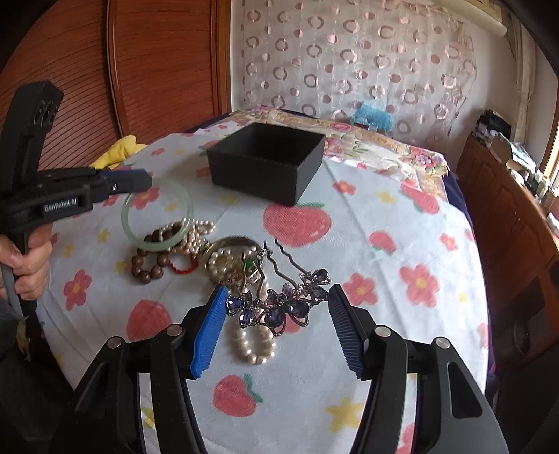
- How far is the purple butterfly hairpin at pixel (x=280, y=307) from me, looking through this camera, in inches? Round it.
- approximately 4 in
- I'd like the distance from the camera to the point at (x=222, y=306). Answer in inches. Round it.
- approximately 4 in
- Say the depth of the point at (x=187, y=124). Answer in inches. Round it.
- approximately 42 in
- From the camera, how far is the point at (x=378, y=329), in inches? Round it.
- approximately 3 in
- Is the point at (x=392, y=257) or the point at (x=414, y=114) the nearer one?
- the point at (x=392, y=257)
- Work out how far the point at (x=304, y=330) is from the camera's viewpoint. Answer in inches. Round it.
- approximately 6 in
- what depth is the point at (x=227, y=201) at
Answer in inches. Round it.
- approximately 11 in
